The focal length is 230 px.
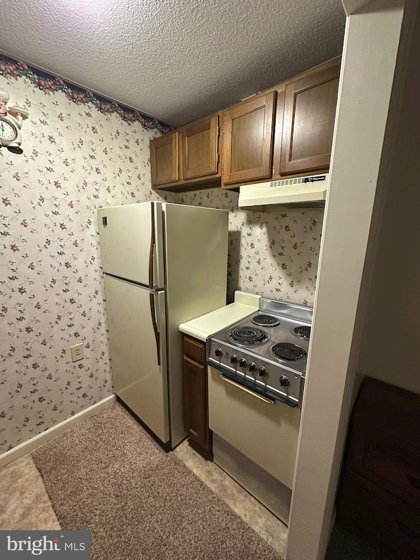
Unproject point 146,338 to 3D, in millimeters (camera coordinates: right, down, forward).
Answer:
(-426, 393, 1550)

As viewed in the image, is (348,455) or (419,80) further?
(348,455)

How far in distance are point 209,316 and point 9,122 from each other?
1.69 metres

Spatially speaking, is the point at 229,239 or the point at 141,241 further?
the point at 229,239

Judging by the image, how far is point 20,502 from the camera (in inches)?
53.4

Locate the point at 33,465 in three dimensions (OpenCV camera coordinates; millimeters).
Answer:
(-1206, 1271, 1576)

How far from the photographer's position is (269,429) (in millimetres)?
1173

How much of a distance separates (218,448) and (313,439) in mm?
912

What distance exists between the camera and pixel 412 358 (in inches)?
45.9

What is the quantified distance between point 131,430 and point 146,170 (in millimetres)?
2208

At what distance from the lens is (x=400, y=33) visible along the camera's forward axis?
580 millimetres

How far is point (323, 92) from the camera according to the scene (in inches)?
43.4

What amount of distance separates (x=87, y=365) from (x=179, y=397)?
0.86 metres

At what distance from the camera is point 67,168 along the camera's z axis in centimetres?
162

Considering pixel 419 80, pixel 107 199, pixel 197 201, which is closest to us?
pixel 419 80

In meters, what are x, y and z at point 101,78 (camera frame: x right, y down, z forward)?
(-0.70, -1.31, 1.49)

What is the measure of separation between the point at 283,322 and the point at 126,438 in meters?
1.50

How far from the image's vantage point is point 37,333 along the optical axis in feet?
5.32

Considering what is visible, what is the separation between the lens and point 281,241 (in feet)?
5.73

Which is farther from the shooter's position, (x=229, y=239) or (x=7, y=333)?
(x=229, y=239)

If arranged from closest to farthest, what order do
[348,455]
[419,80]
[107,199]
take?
[419,80] → [348,455] → [107,199]

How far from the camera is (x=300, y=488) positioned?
37.5 inches

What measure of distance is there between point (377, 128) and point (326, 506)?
1337 mm
